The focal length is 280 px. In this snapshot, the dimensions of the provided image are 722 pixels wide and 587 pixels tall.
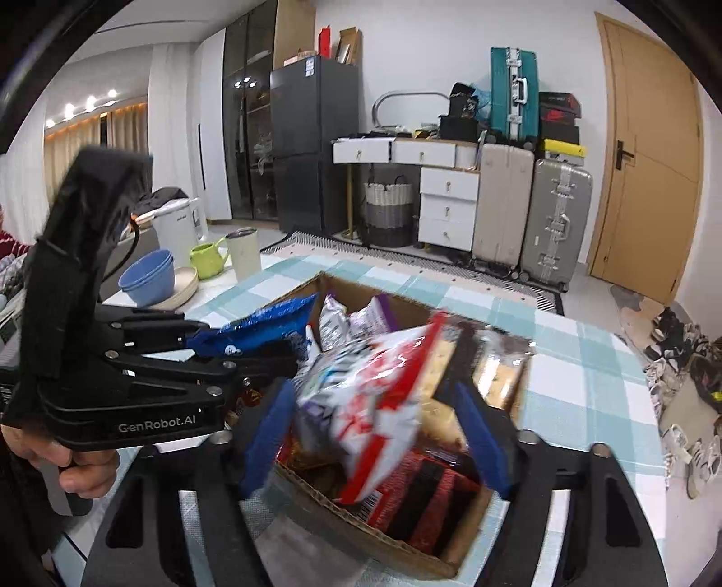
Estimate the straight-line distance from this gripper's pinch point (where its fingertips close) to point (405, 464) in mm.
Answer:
51

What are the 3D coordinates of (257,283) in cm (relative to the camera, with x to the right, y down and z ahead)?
(-23.7, -6.0, 52.7)

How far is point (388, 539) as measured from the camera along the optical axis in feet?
0.273

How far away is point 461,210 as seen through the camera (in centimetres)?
168.3

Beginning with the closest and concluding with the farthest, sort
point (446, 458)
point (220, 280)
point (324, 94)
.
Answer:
1. point (446, 458)
2. point (220, 280)
3. point (324, 94)

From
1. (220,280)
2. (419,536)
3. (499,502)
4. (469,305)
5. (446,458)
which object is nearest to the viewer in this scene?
(419,536)

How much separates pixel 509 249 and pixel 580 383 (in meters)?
1.514

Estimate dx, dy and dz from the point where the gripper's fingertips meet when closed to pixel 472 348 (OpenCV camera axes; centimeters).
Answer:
(6.2, -1.4, 4.0)

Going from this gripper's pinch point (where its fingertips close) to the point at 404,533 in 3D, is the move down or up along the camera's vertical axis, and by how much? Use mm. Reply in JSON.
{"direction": "down", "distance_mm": 79}

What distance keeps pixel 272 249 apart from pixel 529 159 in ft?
6.316

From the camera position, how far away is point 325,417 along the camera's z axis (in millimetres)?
117

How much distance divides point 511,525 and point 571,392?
0.320 meters

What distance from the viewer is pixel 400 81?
5.442ft

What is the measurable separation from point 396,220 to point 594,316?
1537 mm

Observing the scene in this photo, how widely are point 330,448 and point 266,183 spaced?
2847 mm

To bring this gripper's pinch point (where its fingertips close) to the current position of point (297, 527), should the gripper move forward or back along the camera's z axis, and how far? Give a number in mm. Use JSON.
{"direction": "forward", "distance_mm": 41}

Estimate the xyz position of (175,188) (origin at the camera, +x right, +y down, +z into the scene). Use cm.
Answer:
(-151.6, -95.7, 155.4)

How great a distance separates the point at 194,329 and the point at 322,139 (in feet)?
7.041

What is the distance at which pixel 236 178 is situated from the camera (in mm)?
2554

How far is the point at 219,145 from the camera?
2.341 metres

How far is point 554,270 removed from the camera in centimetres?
145.0

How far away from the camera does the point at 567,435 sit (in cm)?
22.3

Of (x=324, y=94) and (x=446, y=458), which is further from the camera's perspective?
(x=324, y=94)

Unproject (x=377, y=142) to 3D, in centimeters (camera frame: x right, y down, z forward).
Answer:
(2.5, -119.0, 167.1)

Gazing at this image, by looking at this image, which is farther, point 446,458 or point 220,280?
point 220,280

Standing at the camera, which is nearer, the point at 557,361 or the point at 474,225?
the point at 557,361

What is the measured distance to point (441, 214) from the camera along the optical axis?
1.776 metres
